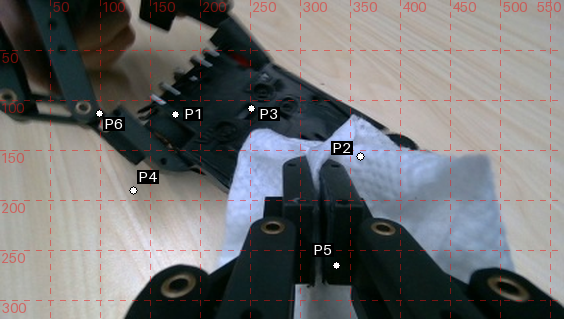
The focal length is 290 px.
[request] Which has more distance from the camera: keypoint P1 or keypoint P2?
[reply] Keypoint P1
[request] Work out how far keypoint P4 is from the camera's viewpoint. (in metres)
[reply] Approximately 0.156 m
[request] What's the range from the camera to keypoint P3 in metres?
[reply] Approximately 0.136 m
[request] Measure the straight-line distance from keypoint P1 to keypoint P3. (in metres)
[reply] Approximately 0.035 m
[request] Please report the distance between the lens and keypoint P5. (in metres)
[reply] Approximately 0.073 m
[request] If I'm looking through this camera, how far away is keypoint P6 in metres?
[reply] Approximately 0.117 m
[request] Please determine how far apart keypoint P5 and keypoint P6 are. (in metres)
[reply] Approximately 0.109 m
